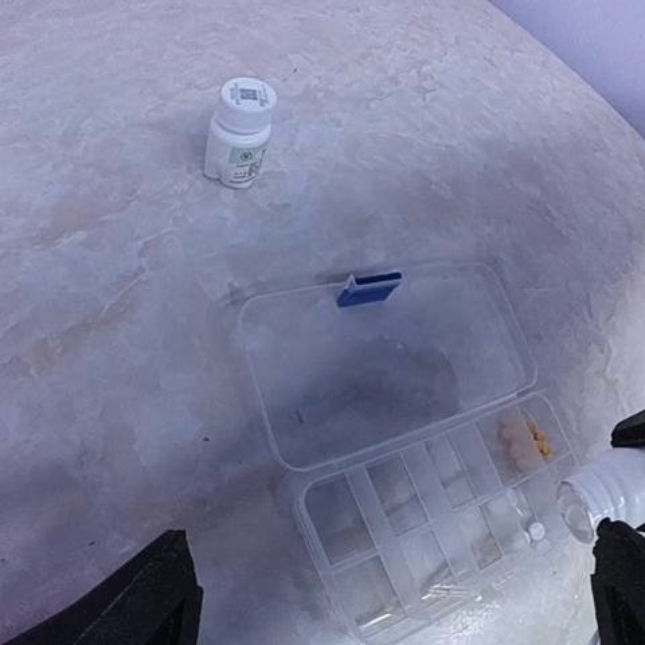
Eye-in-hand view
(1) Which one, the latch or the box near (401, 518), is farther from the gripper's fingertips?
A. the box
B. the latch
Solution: B.
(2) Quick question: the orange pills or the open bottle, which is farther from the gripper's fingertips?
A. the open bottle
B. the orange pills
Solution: B.
